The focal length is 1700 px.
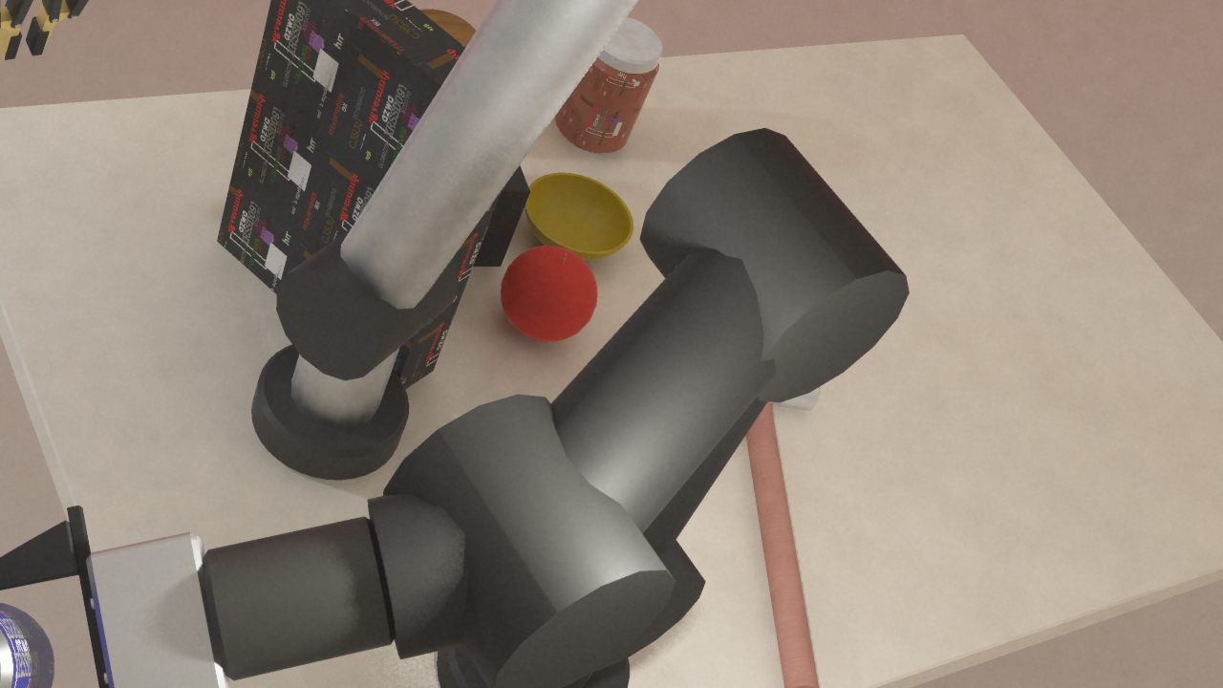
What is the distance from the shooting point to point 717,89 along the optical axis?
174.0 centimetres

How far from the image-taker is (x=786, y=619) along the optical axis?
1.28 m

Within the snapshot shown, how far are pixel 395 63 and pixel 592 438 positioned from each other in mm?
440

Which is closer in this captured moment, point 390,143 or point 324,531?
point 324,531

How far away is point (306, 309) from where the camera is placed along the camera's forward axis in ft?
3.79

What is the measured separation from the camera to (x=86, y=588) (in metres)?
0.78

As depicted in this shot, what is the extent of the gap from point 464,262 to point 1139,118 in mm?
2846

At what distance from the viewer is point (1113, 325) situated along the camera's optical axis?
1.69 metres

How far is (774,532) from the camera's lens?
1.33 m

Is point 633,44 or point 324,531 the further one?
point 633,44

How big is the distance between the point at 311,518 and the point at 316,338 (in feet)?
0.47

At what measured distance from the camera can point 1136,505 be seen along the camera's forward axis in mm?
1523

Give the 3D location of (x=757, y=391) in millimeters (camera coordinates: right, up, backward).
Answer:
(75, -24, -874)

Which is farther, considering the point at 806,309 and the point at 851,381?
the point at 851,381

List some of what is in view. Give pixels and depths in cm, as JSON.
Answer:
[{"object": "hammer", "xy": [782, 548], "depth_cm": 132.0}, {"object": "jar", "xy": [612, 91], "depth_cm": 154.6}]

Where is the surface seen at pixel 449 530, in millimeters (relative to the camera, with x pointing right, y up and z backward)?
(-75, -86, -781)

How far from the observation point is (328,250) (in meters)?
1.16

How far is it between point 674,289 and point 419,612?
0.21 meters
